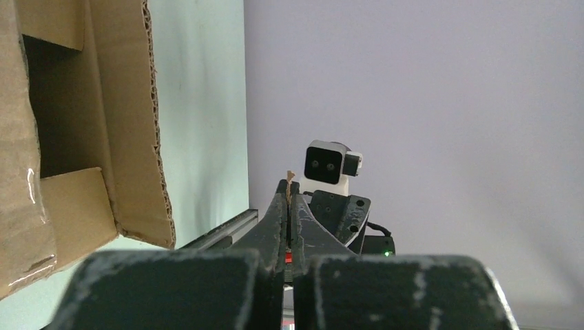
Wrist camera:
<question>Along the optical axis, what's the offset from point [58, 141] to point [566, 139]? Report lengths in centimetres. No need to be exact.</question>
<answer>50 cm</answer>
<question>Please report the distance between the lens and point [29, 225]. Report lengths in centimetres. No need to be exact.</question>
<answer>14 cm</answer>
<question>Compute the depth of point [123, 103] in camera coordinates. Report lengths in centimetres. No need to be exact.</question>
<answer>17 cm</answer>
